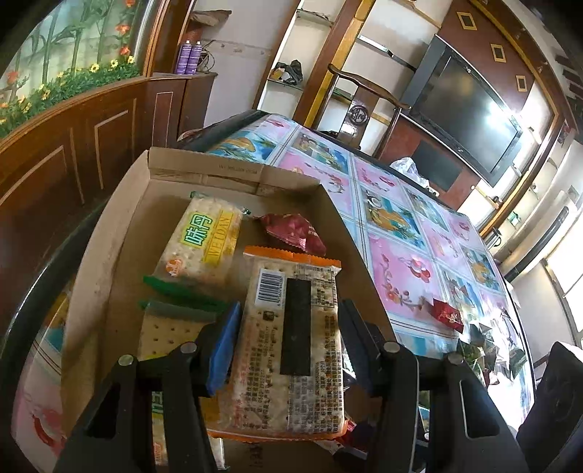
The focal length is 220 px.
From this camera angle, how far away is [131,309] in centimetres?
11.9

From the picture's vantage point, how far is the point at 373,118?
1.329 metres

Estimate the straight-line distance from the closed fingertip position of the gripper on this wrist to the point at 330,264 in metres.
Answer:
0.039

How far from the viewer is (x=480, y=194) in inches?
61.58

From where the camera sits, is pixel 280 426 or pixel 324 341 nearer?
pixel 280 426

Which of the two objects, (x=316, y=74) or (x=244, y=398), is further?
(x=316, y=74)

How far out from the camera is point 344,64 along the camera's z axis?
105.9cm

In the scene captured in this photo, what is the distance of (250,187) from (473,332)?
1.250 ft

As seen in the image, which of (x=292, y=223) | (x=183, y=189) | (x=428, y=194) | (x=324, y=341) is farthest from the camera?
(x=428, y=194)

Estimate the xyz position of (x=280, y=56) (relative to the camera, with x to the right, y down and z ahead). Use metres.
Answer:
(-0.063, -1.179, 1.032)

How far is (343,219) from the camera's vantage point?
0.974 ft

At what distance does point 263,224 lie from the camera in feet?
0.641

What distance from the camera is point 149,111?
2.833 feet

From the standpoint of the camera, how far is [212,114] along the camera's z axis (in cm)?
136.7

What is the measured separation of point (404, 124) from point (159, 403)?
1.768 m

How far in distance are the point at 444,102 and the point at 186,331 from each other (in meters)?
1.745

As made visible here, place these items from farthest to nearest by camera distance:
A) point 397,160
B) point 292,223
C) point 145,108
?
point 397,160 > point 145,108 > point 292,223

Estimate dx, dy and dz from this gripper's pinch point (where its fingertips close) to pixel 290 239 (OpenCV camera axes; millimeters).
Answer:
(1, -39, 46)

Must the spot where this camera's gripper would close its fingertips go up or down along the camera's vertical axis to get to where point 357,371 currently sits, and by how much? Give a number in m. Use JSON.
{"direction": "down", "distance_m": 0.018}

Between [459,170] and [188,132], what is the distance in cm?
199.1

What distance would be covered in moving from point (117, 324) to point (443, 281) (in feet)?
1.308

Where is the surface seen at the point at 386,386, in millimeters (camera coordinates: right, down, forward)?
(33, 49, 61)

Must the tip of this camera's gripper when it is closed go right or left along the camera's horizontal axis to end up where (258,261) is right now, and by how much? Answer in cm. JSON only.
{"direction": "left", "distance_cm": 2.0}

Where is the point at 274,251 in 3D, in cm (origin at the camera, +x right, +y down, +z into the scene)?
(-1.1, 0.5, 14.9)

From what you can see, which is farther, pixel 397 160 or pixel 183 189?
pixel 397 160

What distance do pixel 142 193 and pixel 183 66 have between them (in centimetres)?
127.2

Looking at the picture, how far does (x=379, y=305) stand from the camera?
162mm
